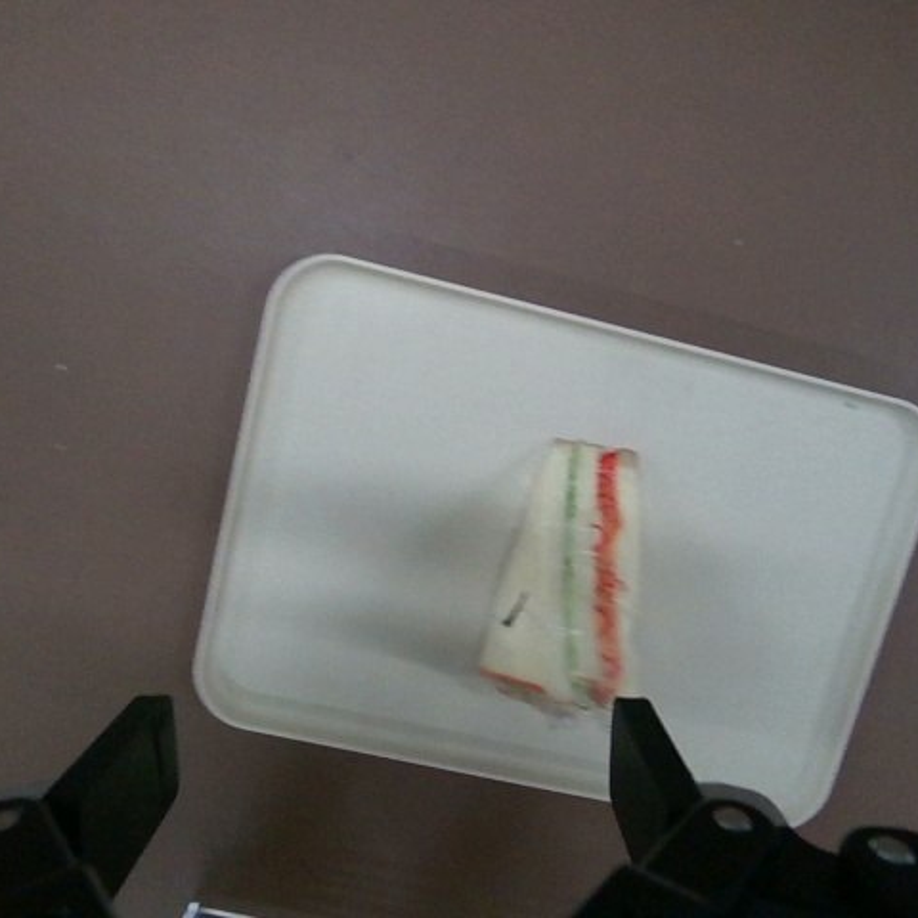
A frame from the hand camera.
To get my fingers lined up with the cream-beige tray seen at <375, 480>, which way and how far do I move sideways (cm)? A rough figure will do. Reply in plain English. Laterally, the cream-beige tray seen at <375, 480> lies away from the gripper tips by 3 cm left.
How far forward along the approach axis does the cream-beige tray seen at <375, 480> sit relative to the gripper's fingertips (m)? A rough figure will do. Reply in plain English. The gripper's remaining advance to be level with the cream-beige tray seen at <375, 480> is 0.25 m.
